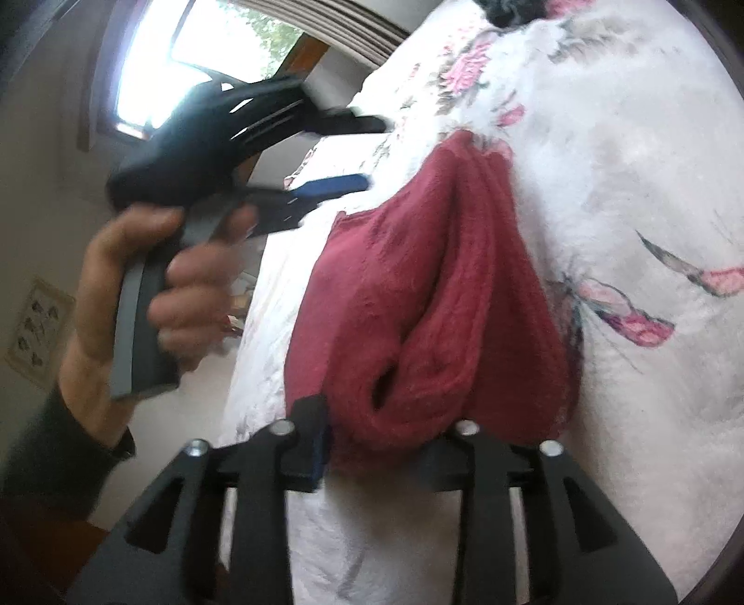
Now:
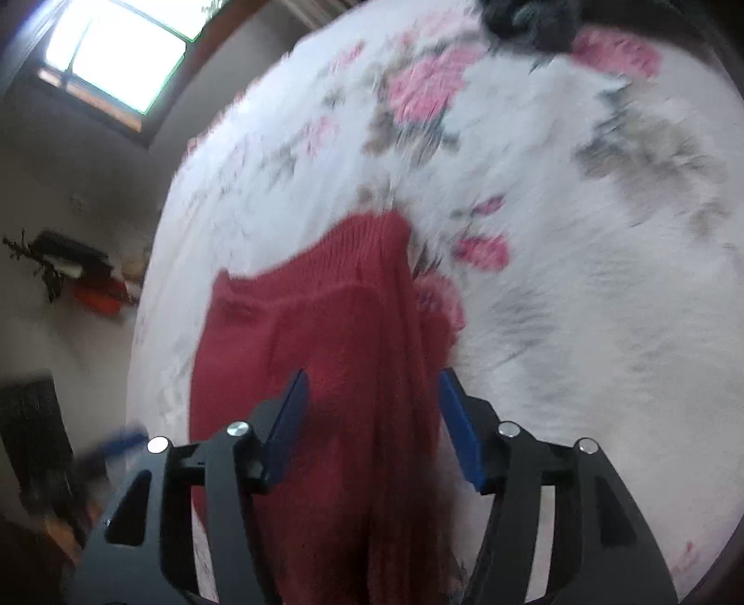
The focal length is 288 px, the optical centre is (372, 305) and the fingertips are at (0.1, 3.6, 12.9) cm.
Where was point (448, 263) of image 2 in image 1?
[496, 132]
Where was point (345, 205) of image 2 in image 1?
[431, 147]
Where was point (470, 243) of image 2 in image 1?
[505, 116]
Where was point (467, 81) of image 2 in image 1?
[489, 56]
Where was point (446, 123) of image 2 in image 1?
[481, 79]
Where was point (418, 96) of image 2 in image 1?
[464, 76]
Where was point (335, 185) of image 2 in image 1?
[421, 143]
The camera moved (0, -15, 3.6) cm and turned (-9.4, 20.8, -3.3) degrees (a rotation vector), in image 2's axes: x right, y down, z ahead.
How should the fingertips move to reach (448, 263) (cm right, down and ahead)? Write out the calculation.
Same point in image 1: (496, 132)
Lens distortion: too large to triangulate
Depth by eye ≈ 15.6 cm
Right of the camera = (x - centre x) · depth / focal length = (448 - 372) · 15.6 / 288 = 4.1 cm
Down from the camera = (y - centre y) · depth / focal length = (263 - 305) · 15.6 / 288 = -2.3 cm
Offset = (right, down, depth) - fingertips = (4.1, -2.3, 15.6) - (0.1, 3.6, 12.9) = (4.0, -5.9, 2.7) cm
Between the fingers? no
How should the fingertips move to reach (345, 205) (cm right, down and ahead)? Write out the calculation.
Same point in image 1: (431, 147)
Lens distortion: too large to triangulate
Depth by eye ≈ 23.9 cm
Right of the camera ≈ -2.3 cm
Down from the camera ≈ -8.7 cm
Offset = (right, down, depth) - fingertips = (-2.3, -8.7, 23.9) - (0.1, 3.6, 12.9) = (-2.4, -12.3, 11.0) cm
Between the fingers? no
